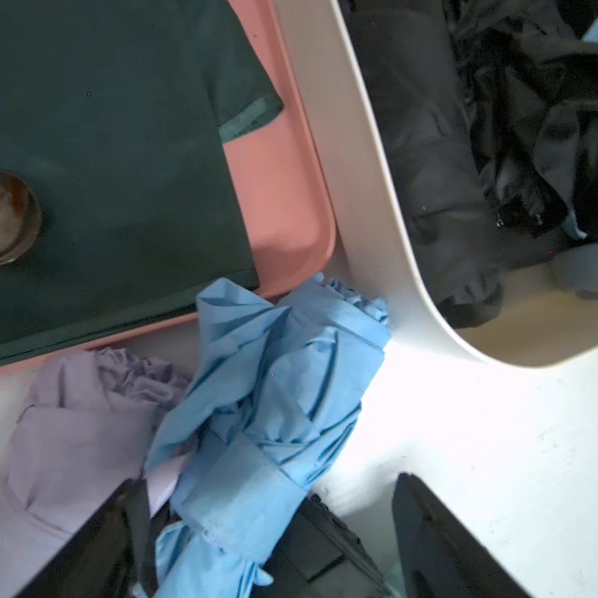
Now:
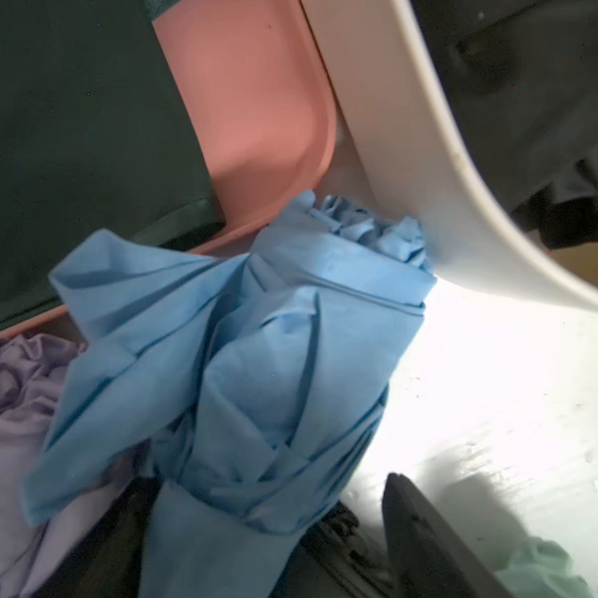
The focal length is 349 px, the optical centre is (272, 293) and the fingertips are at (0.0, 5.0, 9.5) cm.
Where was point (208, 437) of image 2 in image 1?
[265, 410]
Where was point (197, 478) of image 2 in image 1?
[254, 436]
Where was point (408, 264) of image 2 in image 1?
[380, 323]
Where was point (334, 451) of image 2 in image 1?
[333, 432]
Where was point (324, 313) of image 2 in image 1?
[340, 342]
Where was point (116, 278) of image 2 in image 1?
[228, 304]
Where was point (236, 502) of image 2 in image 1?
[276, 455]
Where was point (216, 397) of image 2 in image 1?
[276, 384]
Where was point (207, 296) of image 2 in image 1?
[267, 326]
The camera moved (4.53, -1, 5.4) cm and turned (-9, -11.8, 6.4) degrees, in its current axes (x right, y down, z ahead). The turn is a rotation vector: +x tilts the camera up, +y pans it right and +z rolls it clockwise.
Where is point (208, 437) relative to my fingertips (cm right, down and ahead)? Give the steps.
Same point in image 1: (265, 410)
Lens distortion: small
With the camera's turn undone = (265, 410) rotated by (9, 11.8, -6.4) degrees = (346, 349)
Shift in x = 346 - 208 = 138 px
Pixels from centre = 346 - 272 = 74 px
Depth = (focal length * move right - pixels from centre * move ahead) / shift = (349 * 4.53 - 74 * 5.4) / 138 = (1580.97 - 399.6) / 138 = 1181.37 / 138 = 8.6 cm
Right of the camera ~ -1.6 cm
Down from the camera ~ 3.3 cm
From the fingertips = (right, down, depth) - fingertips = (-1.6, 3.3, 8.6) - (0.0, 5.0, 9.5) = (-1.6, -1.7, -0.9) cm
Between the fingers? no
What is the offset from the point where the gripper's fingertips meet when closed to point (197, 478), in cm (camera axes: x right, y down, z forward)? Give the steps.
Same point in image 1: (254, 436)
Lens distortion: small
With the camera's turn undone = (254, 436) rotated by (9, 11.8, -6.4) degrees = (338, 374)
Shift in x = 338 - 197 = 141 px
Pixels from centre = 338 - 272 = 66 px
Depth = (focal length * move right - pixels from centre * move ahead) / shift = (349 * 4.53 - 66 * 5.4) / 141 = (1580.97 - 356.4) / 141 = 1224.57 / 141 = 8.7 cm
Right of the camera ~ -1.8 cm
Down from the camera ~ 4.3 cm
From the fingertips = (right, down, depth) - fingertips = (-1.8, 4.3, 8.7) - (0.0, 5.0, 9.5) = (-1.8, -0.7, -0.8) cm
Between the fingers? maybe
